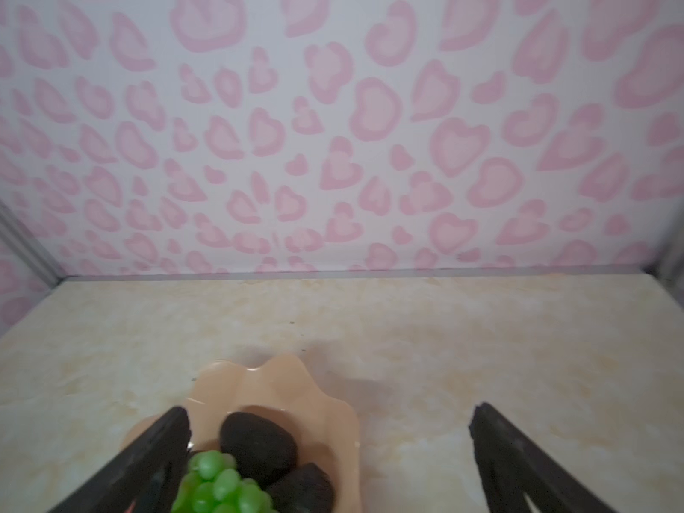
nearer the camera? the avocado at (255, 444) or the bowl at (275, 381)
The avocado.
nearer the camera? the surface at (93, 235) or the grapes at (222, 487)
The grapes at (222, 487).
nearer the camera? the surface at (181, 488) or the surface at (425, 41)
The surface at (181, 488).
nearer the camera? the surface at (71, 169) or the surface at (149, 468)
The surface at (149, 468).
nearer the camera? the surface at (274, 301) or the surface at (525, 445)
The surface at (525, 445).
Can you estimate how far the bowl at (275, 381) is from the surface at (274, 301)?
7.2 inches.
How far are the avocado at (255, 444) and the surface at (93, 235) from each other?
23.1 inches.
